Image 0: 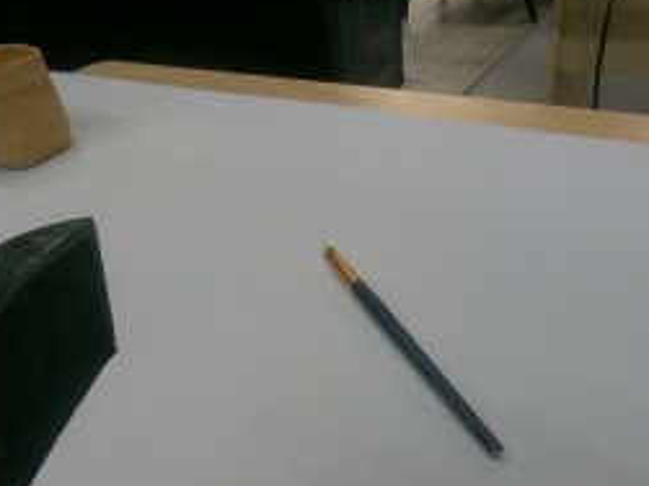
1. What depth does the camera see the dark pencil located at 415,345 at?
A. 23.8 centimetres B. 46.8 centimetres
A.
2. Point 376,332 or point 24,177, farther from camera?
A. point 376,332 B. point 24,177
B.
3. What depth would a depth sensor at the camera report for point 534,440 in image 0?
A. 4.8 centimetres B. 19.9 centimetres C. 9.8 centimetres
B.
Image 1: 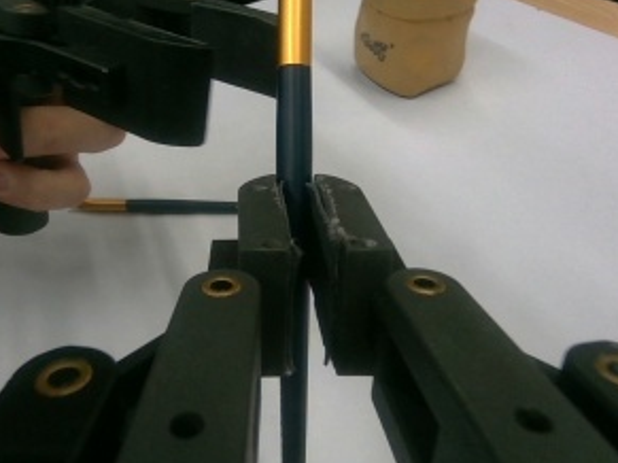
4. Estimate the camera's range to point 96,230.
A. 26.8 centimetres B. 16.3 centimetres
A.
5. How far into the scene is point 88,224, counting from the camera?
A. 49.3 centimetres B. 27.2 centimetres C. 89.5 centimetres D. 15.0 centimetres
B.
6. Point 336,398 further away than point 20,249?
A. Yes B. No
B.
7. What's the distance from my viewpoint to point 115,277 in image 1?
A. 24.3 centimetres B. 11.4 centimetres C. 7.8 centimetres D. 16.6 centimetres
A.
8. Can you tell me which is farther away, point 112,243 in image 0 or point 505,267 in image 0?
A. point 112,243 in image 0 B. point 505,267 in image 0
A.
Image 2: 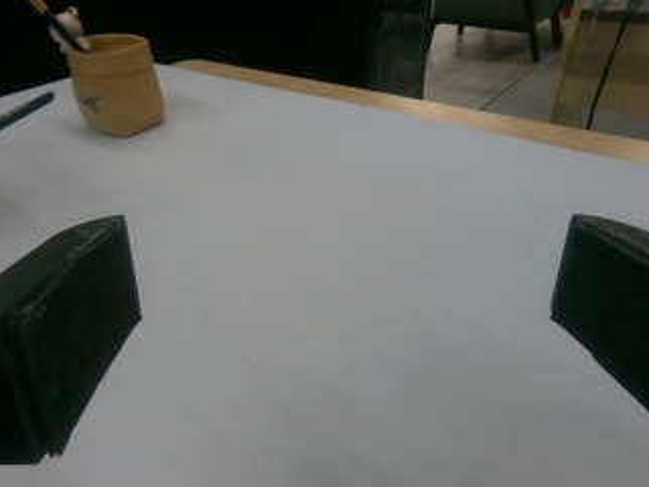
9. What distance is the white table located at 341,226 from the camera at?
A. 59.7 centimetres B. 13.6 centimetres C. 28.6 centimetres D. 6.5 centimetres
C.
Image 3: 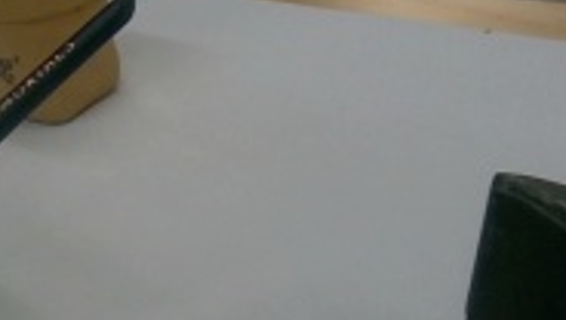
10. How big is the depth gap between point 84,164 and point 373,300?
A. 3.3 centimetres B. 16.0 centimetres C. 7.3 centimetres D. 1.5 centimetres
C.
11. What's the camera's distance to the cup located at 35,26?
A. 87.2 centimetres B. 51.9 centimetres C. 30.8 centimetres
C.
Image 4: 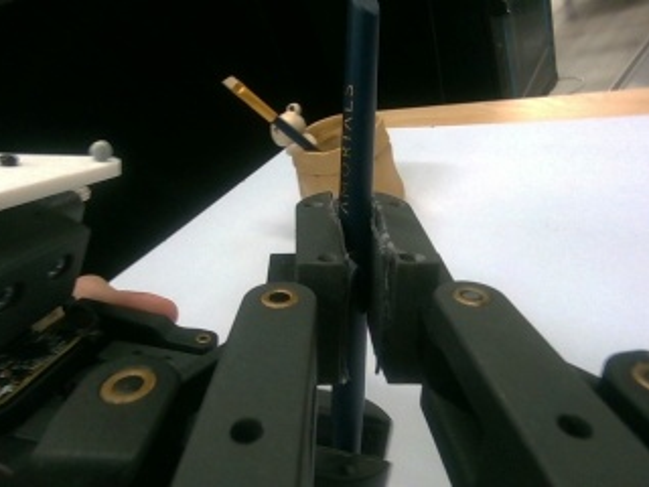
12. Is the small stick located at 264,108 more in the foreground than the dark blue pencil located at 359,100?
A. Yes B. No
B.
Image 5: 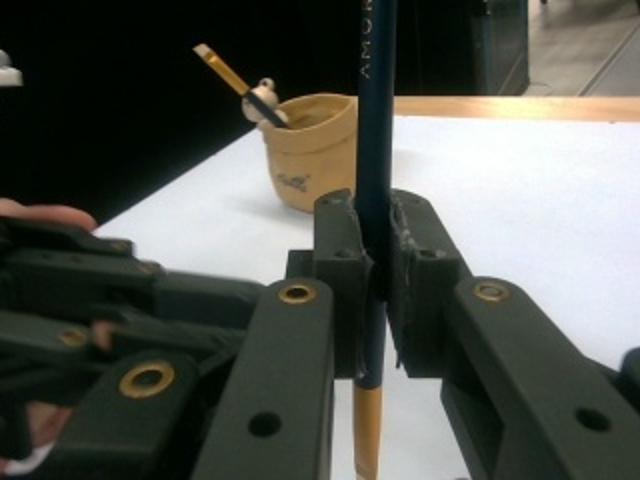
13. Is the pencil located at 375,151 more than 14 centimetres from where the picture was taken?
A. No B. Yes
A.
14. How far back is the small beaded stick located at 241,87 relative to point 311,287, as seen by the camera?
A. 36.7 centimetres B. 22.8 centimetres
B.
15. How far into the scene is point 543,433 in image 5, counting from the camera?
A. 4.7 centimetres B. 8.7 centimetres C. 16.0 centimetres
A.
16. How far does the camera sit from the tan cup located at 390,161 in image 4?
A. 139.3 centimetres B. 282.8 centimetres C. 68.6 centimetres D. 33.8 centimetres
D.
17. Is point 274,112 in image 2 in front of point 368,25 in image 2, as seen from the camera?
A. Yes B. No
A.
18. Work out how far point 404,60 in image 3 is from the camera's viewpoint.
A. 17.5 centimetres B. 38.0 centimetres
B.
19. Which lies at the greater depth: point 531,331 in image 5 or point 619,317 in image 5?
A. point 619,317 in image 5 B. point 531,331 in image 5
A.
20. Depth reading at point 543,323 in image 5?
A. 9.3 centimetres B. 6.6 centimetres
B.
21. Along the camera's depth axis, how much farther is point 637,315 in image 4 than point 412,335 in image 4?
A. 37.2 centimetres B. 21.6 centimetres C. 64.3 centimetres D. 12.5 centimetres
D.
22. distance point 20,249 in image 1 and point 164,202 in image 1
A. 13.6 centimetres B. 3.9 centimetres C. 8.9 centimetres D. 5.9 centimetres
C.
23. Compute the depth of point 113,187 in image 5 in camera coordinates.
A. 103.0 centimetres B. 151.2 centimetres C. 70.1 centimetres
A.
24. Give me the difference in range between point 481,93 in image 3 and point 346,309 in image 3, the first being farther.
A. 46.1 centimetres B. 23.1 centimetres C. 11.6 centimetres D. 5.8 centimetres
C.
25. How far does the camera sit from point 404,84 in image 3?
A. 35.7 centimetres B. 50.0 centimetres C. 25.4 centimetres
A.
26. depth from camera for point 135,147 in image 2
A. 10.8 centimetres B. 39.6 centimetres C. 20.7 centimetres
B.
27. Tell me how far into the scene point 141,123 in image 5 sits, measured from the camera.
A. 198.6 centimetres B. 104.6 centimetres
B.
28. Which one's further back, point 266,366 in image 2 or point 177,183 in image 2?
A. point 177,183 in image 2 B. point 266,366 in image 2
A.
